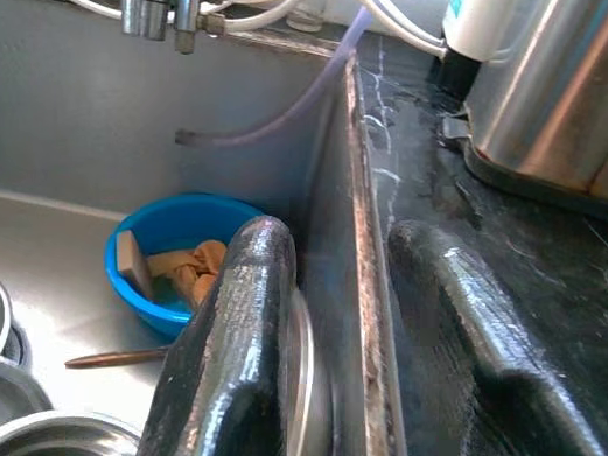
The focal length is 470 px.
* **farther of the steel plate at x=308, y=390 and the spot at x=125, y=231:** spot at x=125, y=231
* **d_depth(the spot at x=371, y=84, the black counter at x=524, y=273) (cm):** 13
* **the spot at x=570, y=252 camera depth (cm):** 20
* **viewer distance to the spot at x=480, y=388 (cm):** 6
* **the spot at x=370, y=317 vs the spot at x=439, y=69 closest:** spot at x=370, y=317
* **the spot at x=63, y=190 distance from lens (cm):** 50
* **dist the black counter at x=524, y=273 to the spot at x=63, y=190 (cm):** 47
